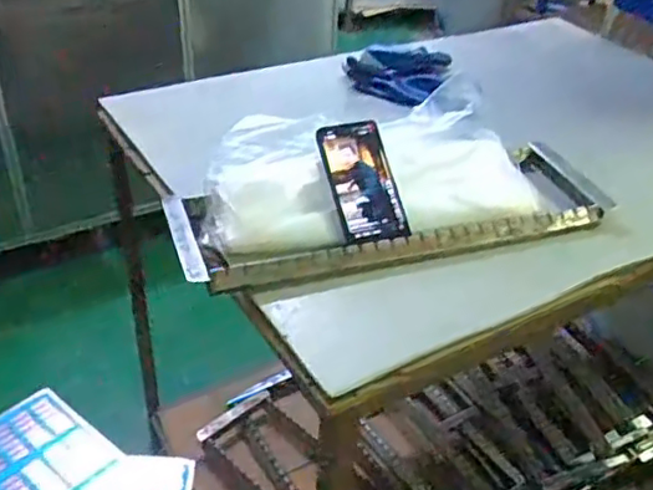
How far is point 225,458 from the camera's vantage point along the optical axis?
143.3 cm

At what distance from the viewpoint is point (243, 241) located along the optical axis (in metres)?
0.82

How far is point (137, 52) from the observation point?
195.4 centimetres

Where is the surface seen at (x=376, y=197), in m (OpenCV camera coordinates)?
(0.060, -0.058, 0.861)

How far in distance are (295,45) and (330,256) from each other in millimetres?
1756

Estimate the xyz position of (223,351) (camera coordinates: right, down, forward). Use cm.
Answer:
(-23.0, 23.7, 159.4)

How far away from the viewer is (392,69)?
1284 millimetres

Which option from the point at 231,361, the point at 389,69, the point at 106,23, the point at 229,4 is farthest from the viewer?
the point at 229,4

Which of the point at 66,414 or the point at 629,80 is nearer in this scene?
the point at 66,414

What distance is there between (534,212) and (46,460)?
686 millimetres

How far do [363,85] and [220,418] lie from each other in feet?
2.44

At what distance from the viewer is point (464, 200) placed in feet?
3.05

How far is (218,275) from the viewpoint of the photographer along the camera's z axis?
760mm

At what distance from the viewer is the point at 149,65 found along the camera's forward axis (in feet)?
6.47

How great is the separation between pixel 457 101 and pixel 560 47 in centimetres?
91.2

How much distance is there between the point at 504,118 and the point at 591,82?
0.27 meters

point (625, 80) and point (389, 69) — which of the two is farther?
point (625, 80)

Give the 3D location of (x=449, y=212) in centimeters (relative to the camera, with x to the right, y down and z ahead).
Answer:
(16.0, -4.3, 92.8)

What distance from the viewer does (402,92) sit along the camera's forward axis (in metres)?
1.25

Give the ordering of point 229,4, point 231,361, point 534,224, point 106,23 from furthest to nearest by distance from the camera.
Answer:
point 229,4 > point 106,23 > point 231,361 > point 534,224

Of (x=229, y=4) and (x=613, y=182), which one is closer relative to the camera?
(x=613, y=182)

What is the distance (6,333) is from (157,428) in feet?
1.48

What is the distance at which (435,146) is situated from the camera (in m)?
0.96
